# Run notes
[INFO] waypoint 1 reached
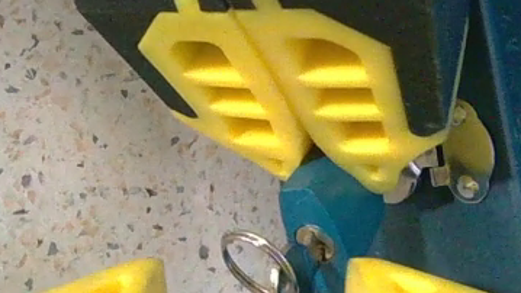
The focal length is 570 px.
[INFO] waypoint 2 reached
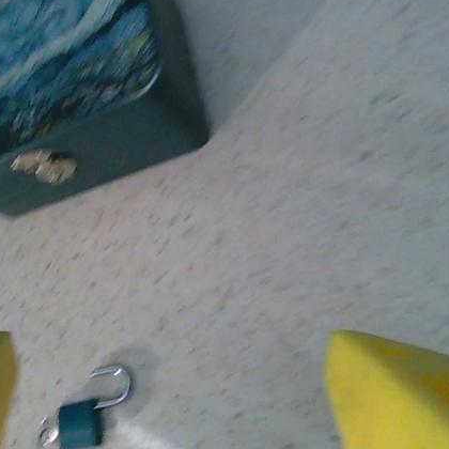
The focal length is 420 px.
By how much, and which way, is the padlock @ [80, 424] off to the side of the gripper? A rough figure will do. Left: 48 mm
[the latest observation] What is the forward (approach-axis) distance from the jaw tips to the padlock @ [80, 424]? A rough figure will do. Approx. 81 mm
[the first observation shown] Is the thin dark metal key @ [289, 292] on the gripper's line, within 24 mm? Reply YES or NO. YES
